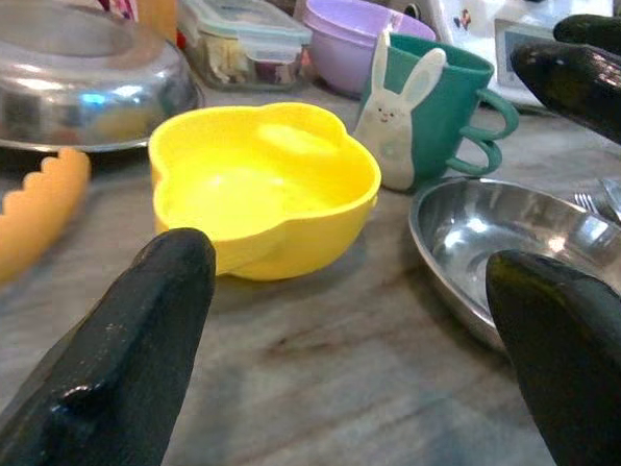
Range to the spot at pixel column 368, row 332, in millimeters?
197 millimeters.
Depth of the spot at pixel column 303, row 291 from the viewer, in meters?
0.211 meters or so.
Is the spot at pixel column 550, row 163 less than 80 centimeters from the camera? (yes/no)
Yes
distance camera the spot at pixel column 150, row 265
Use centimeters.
7.9 centimeters, roughly.
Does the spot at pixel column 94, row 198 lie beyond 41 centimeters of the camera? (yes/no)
No
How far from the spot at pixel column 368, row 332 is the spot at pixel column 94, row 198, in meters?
It's about 0.165 meters.
